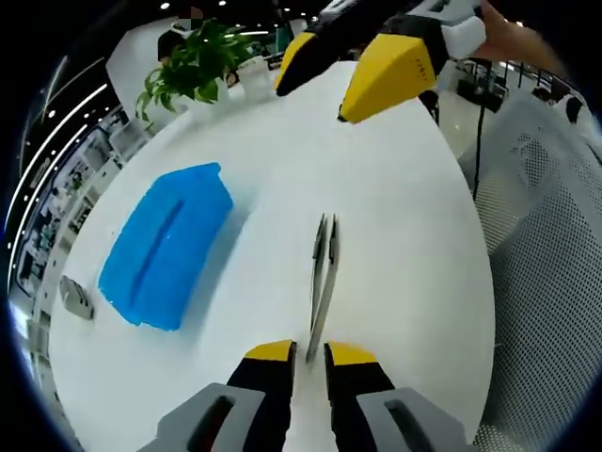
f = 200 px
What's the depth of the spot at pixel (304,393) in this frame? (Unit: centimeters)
10 cm.
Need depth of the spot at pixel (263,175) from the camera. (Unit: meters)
0.23 m.
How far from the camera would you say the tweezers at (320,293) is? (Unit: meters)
0.14 m.
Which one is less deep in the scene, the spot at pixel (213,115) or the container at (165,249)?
The container at (165,249).
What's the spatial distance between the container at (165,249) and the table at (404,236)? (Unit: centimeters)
26 cm.
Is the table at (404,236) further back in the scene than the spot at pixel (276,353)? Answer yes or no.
Yes.
